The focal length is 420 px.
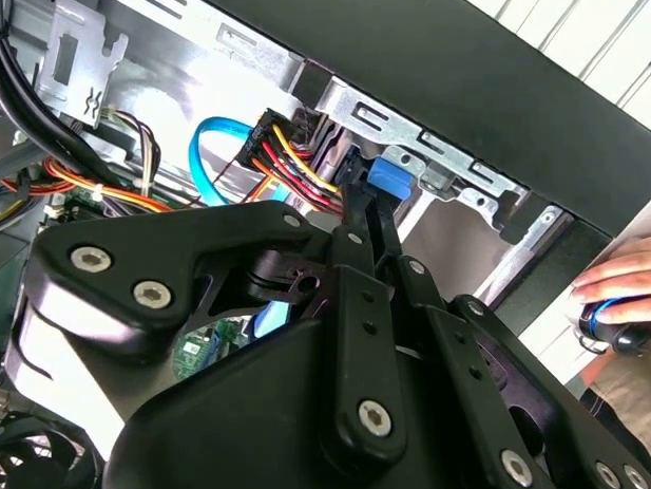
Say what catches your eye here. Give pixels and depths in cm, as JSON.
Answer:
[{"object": "black case wall", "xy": [467, 74], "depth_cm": 12.7}]

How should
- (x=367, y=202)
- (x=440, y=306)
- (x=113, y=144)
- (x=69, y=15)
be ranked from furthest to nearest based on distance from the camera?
(x=113, y=144)
(x=69, y=15)
(x=367, y=202)
(x=440, y=306)

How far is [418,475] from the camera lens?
6.7cm

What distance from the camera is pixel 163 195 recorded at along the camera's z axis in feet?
1.07

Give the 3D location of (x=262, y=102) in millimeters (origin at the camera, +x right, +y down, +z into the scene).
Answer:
(-45, -100, 295)

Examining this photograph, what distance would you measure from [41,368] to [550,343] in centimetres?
44.7

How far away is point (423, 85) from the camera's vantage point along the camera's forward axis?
0.421ft

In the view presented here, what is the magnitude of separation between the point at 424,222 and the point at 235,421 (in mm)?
258

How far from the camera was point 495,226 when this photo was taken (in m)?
0.17

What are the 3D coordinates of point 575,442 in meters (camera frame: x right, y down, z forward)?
(0.050, 0.040, 0.083)

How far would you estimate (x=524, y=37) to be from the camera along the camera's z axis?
0.917ft

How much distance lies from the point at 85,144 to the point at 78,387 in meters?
0.18

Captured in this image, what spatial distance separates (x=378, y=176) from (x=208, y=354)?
0.29 meters

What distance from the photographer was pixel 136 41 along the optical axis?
27.5cm

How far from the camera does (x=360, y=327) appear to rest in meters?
0.08

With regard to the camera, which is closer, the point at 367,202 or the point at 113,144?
the point at 367,202

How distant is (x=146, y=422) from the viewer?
0.187 ft

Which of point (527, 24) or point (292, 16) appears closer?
point (292, 16)
